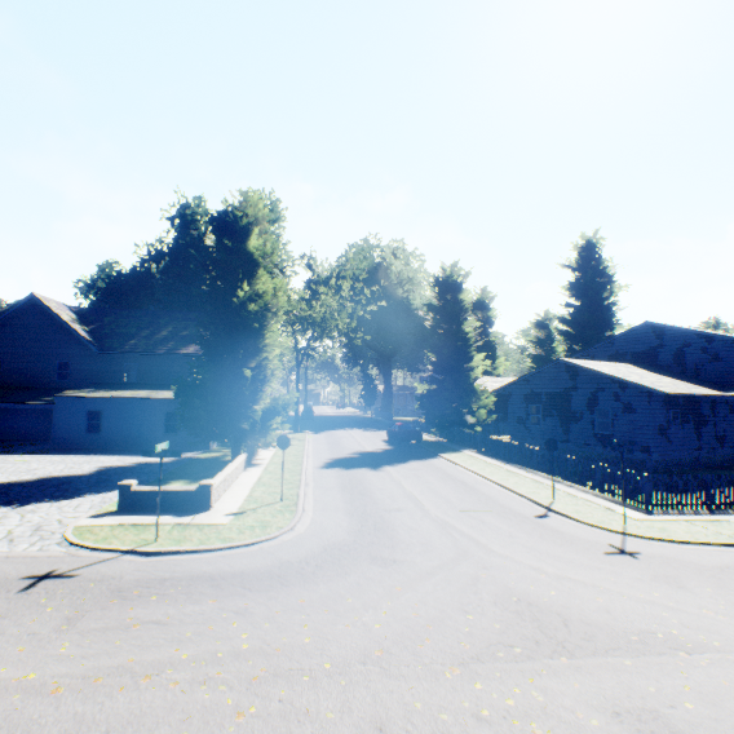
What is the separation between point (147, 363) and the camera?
32.3 meters

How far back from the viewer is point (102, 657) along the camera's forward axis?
6.08 m

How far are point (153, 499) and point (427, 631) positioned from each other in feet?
32.6

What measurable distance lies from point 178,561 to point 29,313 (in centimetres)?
3231

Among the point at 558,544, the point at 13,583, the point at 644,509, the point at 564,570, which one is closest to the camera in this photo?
the point at 13,583

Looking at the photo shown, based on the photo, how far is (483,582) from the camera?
9.10 meters

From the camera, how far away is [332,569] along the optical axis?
371 inches

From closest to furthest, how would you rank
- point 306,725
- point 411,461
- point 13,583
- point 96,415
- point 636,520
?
1. point 306,725
2. point 13,583
3. point 636,520
4. point 411,461
5. point 96,415

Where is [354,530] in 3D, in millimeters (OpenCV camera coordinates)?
(-385, 4724, 12155)

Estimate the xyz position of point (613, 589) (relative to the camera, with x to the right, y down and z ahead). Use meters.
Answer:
(5.09, 4.61, 8.97)

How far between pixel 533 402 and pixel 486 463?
844cm

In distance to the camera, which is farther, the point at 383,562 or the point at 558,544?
the point at 558,544

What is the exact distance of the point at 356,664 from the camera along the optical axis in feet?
20.3

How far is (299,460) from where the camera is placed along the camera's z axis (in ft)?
78.1

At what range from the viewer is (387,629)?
7121 mm

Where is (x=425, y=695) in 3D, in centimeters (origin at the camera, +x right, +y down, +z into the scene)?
(76, 433, 564)

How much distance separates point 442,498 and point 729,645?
9.78 m

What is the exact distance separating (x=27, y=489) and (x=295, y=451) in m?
14.4

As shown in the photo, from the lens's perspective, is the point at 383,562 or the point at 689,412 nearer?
the point at 383,562

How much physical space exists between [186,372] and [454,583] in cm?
2908

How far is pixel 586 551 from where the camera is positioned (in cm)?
1117

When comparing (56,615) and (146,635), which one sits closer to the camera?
(146,635)

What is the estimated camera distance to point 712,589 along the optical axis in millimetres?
9179
